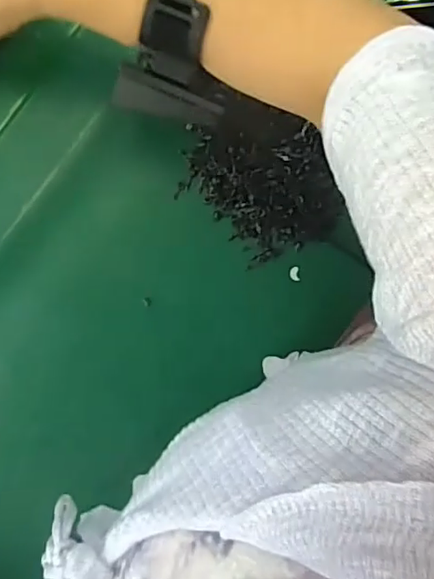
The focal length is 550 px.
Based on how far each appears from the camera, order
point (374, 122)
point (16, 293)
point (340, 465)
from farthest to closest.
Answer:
point (16, 293)
point (374, 122)
point (340, 465)

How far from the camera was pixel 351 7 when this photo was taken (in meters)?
0.285

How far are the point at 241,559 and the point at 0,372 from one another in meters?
0.249

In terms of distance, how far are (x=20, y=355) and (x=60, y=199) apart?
0.401 ft

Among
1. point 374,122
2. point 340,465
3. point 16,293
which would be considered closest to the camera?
point 340,465

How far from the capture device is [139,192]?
0.404 metres

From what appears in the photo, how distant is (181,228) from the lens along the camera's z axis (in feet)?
1.349

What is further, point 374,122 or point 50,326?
point 50,326

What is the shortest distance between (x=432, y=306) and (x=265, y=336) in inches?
8.41

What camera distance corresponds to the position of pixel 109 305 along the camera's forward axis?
40.8 centimetres

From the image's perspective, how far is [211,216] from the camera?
41.2 centimetres

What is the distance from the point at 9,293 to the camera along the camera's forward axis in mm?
398

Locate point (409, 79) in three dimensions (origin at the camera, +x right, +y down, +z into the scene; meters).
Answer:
(0.084, -0.094, 0.250)

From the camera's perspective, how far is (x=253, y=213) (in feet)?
1.354

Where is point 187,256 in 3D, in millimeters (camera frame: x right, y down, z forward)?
(-24, -26, 414)

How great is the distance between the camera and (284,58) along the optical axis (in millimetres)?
301

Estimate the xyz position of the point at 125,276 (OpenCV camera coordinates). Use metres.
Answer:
(-0.070, -0.010, 0.408)

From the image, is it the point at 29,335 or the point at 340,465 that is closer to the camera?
the point at 340,465

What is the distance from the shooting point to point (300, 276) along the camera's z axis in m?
0.420

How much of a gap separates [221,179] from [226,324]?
109 millimetres

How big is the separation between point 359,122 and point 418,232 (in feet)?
0.229

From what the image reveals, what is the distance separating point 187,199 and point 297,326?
126 mm

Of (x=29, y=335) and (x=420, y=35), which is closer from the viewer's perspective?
(x=420, y=35)
